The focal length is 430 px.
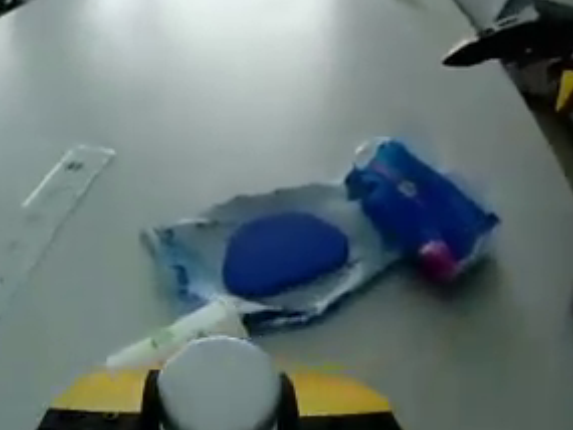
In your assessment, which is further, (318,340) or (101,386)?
(318,340)

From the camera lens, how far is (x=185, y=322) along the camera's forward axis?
9.84 inches

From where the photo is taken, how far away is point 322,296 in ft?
1.068

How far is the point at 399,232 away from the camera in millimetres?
354

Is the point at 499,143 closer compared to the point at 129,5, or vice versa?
the point at 499,143

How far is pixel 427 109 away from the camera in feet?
1.743

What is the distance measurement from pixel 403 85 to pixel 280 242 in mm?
348

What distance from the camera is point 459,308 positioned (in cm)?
32.9

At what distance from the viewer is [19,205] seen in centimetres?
38.3

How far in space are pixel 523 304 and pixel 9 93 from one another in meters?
0.733

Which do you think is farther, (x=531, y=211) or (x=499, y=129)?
(x=499, y=129)

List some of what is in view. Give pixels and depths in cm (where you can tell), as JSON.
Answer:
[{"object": "bag", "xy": [194, 248], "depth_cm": 33.5}, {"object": "tissue pack", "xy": [425, 205], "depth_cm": 34.4}, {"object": "clear water bottle", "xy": [220, 416]}, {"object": "ruler", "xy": [19, 256], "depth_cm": 34.0}]

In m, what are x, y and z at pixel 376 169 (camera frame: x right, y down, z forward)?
(0.082, -0.039, 0.378)

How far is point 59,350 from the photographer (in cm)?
28.2

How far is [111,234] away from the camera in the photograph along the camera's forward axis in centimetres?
36.6

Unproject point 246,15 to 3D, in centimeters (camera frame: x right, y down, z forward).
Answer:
(-7.2, -38.2, 75.3)

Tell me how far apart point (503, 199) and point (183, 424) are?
1.380 feet

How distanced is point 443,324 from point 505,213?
0.517ft
